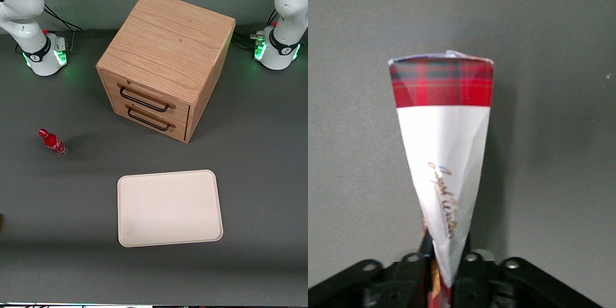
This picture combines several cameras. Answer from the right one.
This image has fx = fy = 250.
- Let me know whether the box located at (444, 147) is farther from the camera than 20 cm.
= No
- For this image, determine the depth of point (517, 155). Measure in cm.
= 20.7
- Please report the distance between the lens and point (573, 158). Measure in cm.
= 21.0
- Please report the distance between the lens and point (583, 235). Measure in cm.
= 22.7
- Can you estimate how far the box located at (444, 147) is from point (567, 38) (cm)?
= 14.7
